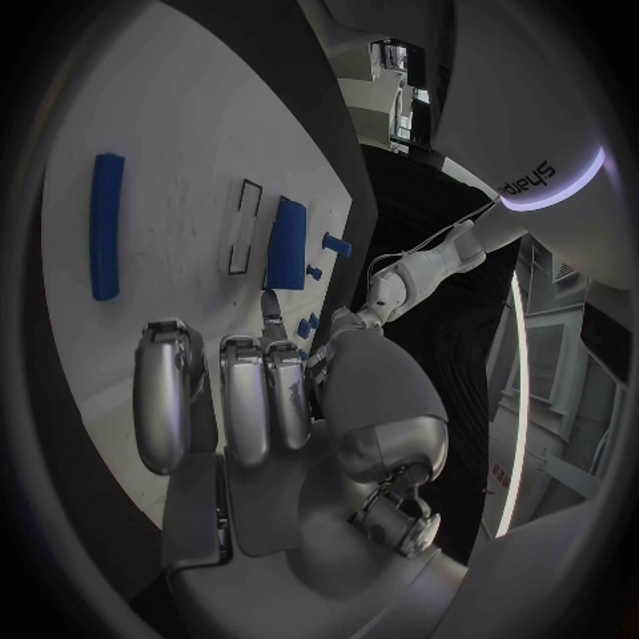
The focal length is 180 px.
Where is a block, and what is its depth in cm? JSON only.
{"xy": [285, 242], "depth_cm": 13.7}
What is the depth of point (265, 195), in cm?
11.9
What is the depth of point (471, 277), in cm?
102.2
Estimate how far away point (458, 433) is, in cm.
78.0
